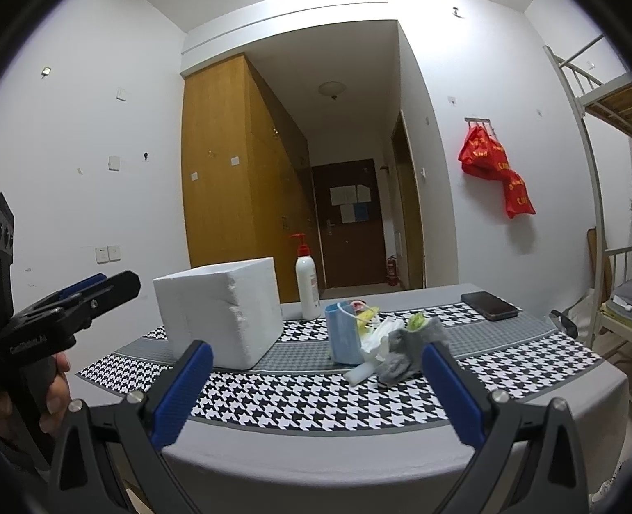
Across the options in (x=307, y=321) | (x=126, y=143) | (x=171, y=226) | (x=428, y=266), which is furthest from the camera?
(x=428, y=266)

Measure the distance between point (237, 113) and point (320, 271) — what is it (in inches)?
107.71

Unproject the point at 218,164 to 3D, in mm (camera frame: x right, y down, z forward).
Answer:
(-704, -682, 1649)

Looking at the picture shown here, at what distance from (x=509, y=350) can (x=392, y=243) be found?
382.5 cm

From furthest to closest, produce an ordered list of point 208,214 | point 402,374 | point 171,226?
point 208,214, point 171,226, point 402,374

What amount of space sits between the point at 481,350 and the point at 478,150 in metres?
1.332

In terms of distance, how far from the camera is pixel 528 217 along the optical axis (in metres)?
1.207

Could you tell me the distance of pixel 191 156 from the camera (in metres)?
1.682

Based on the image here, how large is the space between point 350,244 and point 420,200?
82.40 inches

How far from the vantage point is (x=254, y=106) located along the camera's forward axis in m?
1.763

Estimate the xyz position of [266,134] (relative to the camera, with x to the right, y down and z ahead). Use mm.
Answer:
(-436, -1087, 2013)

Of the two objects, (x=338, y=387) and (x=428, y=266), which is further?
(x=428, y=266)

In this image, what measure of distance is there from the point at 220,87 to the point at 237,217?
1.122 metres

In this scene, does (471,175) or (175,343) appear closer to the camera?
(175,343)

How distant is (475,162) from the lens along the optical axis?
1.161m

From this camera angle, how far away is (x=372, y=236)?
4.007 meters

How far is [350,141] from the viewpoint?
389.2 centimetres

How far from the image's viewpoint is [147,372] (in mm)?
350

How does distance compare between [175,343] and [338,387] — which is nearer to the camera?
[338,387]

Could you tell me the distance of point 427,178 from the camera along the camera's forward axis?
1729mm

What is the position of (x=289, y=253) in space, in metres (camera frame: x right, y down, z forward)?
(-0.251, -0.034, 2.411)

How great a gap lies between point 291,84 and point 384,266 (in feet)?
9.898

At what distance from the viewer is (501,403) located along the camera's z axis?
0.179ft
